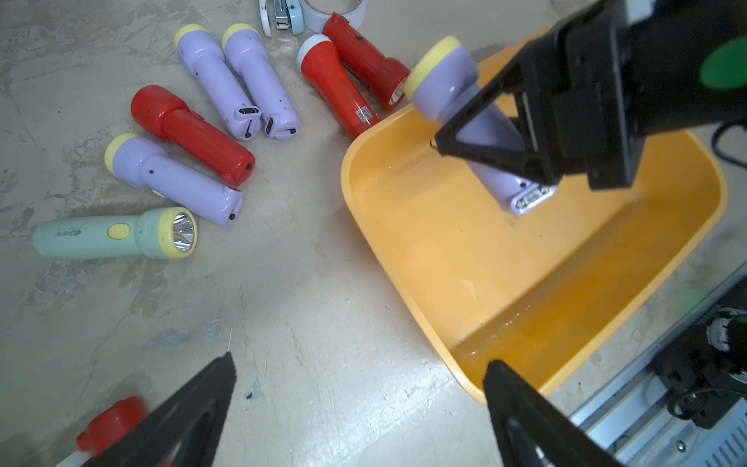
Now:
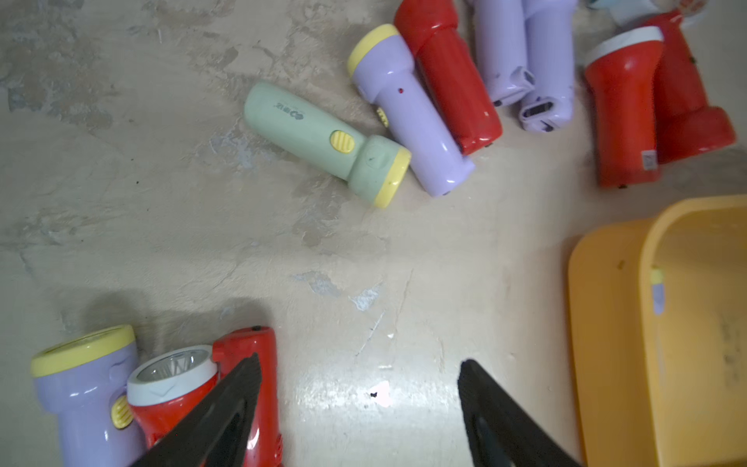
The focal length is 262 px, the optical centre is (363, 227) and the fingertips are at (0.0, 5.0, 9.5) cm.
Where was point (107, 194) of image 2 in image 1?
out of view
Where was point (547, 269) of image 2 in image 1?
[345, 224]
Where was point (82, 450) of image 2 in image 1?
out of view
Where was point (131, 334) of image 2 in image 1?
out of view
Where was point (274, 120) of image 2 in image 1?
[60, 245]
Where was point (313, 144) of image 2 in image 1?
[99, 245]
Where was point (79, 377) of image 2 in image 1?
out of view
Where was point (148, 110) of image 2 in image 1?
out of view
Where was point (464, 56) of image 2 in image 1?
[190, 123]
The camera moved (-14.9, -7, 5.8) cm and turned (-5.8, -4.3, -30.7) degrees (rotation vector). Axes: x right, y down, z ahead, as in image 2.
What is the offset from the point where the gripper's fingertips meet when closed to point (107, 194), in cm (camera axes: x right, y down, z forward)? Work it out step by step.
Match in image 1: out of view, so can't triangulate
Depth by eye: about 19.7 cm
Right of the camera: about -19.3 cm
Down from the camera: about -2.3 cm
From the fingertips = (right, down, depth) - fingertips = (-19.3, -2.3, 19.7) - (0.0, 5.0, 9.5) = (-19.3, -7.3, 10.2) cm
Between the fingers? no
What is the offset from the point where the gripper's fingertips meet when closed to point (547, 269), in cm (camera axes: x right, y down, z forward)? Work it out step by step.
Match in image 1: (345, 224)
Lens distortion: small
With the camera's turn undone = (345, 224) rotated by (5.8, 4.3, 30.7) degrees = (375, 195)
Shift in x = 375 - 547 = -172 px
Pixels from centre = 375 - 363 = 12 px
Depth = (focal length * move right - pixels from centre * move ahead) / shift = (262 * (-14.9) - 12 * 5.8) / (-172) = (-3903.8 - 69.6) / (-172) = -3973.4 / (-172) = 23.1 cm
Right of the camera: about 16.3 cm
Down from the camera: about 3.5 cm
From the fingertips = (right, down, depth) - fingertips = (16.3, 3.5, 23.1) - (0.0, 5.0, 9.5) = (16.3, -1.5, 13.6) cm
Between the fingers? no
